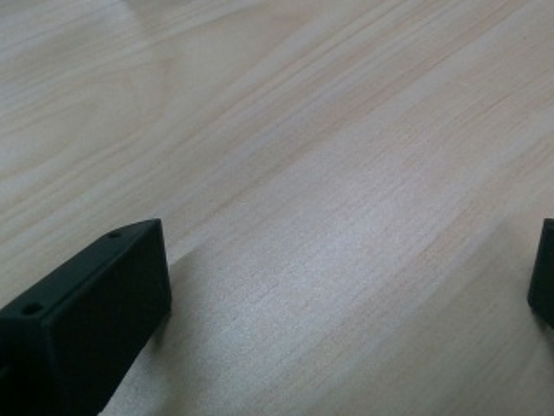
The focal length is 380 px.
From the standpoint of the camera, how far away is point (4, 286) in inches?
4.60

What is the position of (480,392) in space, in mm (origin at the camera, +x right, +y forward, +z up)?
(51, 90, -47)

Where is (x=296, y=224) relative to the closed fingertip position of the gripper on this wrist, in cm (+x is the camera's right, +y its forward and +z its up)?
(-1.4, 0.5, 0.2)

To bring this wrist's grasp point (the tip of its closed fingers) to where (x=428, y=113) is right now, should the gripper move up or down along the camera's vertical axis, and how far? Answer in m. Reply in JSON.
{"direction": "up", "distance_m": 0.042}

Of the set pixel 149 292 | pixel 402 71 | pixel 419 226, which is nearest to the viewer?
pixel 149 292

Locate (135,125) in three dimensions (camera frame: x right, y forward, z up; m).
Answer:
(-0.051, 0.143, 0.030)

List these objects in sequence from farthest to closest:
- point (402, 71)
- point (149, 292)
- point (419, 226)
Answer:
point (402, 71) → point (419, 226) → point (149, 292)

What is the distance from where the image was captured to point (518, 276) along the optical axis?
0.335 ft

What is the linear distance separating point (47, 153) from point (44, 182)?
0.013 meters

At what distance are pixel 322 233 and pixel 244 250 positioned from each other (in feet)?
0.079

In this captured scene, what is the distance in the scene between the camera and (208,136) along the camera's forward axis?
0.448 feet

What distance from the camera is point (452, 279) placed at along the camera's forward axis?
10.4cm

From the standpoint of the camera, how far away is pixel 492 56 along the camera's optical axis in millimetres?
144

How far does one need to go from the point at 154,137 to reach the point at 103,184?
0.024 metres

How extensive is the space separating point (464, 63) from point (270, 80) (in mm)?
78

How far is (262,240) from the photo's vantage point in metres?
0.116

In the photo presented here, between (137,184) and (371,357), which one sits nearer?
(371,357)

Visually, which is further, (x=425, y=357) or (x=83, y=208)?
(x=83, y=208)

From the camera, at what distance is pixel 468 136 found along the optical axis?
0.415 ft

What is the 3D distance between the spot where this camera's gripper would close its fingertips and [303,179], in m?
0.024

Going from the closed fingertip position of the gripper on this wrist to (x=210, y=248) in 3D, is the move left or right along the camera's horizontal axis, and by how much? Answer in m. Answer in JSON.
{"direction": "left", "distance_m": 0.040}

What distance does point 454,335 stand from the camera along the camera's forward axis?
97 millimetres

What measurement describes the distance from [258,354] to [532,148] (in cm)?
11.2

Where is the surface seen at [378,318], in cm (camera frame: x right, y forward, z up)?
(2.8, 10.1, -3.0)

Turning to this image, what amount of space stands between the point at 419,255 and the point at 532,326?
3.5 cm

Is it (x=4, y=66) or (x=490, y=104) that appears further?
(x=4, y=66)

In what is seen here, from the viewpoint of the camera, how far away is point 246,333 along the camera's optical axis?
10.3cm
